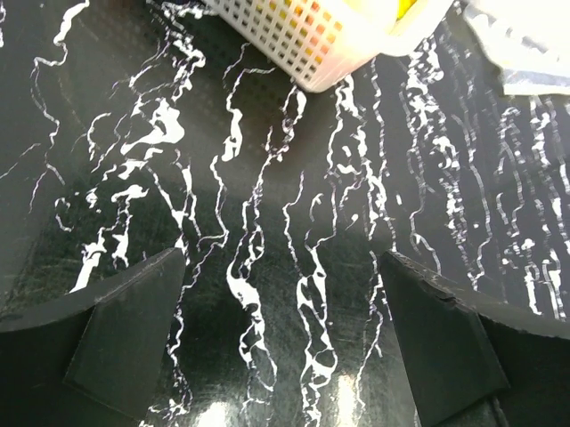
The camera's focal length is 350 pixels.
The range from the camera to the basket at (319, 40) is 272 millimetres.
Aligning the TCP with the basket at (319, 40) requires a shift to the right.
